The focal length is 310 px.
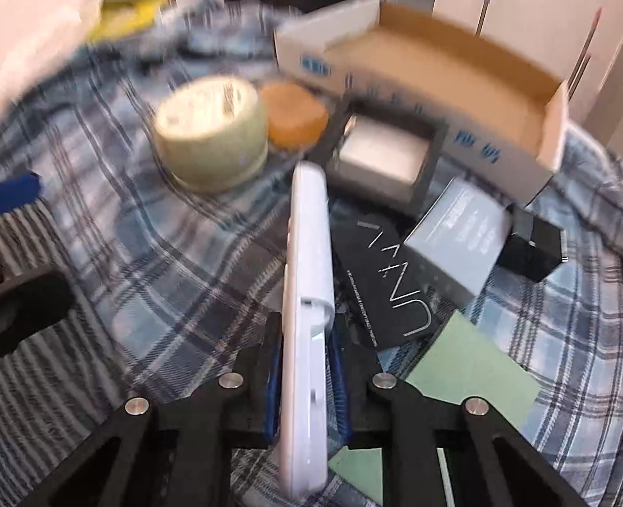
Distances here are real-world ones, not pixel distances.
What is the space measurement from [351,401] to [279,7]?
59.67 inches

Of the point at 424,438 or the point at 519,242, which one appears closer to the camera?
the point at 424,438

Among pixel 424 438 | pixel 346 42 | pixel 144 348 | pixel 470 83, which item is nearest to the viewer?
pixel 424 438

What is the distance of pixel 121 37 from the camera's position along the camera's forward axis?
0.771ft

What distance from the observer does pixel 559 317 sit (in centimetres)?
14.4

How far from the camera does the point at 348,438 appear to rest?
0.218 ft

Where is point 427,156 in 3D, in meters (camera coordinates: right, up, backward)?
(0.067, 0.055, -0.161)

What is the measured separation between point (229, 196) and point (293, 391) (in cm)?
13.0

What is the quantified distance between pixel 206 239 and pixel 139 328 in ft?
0.201

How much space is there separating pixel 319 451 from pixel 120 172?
217 mm

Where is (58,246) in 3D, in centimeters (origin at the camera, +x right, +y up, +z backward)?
(-16.6, 0.3, -15.2)

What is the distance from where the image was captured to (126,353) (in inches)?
4.77

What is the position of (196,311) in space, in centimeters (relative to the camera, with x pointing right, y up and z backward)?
(-5.9, -3.0, -14.9)

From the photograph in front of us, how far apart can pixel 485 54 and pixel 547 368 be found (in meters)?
0.309

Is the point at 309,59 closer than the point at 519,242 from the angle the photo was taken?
No

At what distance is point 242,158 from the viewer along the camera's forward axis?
167mm

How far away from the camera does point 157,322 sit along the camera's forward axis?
14.1cm

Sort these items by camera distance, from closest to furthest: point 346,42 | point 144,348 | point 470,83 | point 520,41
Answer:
point 144,348
point 470,83
point 346,42
point 520,41

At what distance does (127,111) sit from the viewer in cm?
22.5

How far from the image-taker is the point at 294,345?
0.301ft

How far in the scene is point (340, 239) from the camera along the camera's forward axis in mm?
150

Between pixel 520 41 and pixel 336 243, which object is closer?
pixel 336 243

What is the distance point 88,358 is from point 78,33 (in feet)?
1.311
